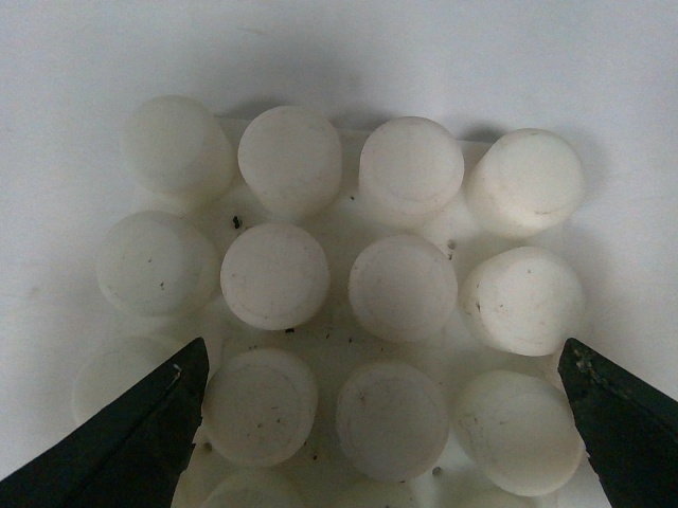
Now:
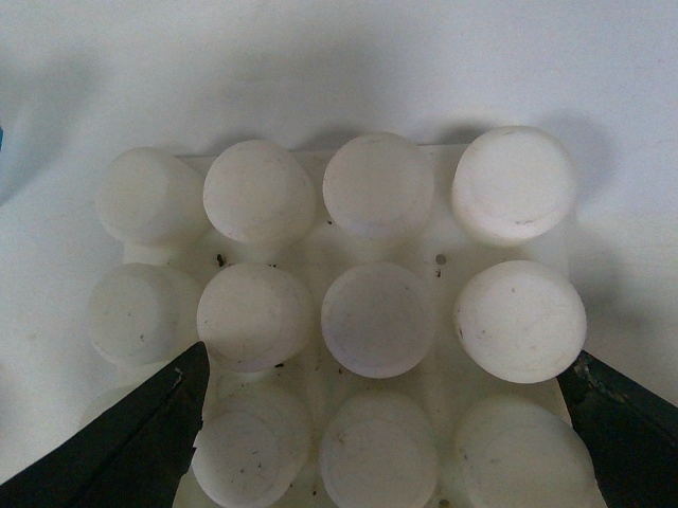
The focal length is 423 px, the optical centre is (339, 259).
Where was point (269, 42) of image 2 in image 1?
out of view
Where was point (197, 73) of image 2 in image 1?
out of view
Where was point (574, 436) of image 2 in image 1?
on the gripper
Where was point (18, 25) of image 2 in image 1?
out of view
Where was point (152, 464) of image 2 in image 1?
on the gripper
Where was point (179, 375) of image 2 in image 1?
on the gripper
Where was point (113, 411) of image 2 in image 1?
on the gripper
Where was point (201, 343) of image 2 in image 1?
on the gripper
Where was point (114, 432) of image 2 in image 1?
on the gripper
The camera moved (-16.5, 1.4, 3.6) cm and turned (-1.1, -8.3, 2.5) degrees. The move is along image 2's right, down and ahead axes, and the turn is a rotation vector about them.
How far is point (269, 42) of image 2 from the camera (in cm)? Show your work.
Same point in image 1: out of view, so can't triangulate
Depth by eye ~ 13.1 cm
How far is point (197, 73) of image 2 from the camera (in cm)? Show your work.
Same point in image 1: out of view, so can't triangulate
Depth by eye ~ 13.5 cm
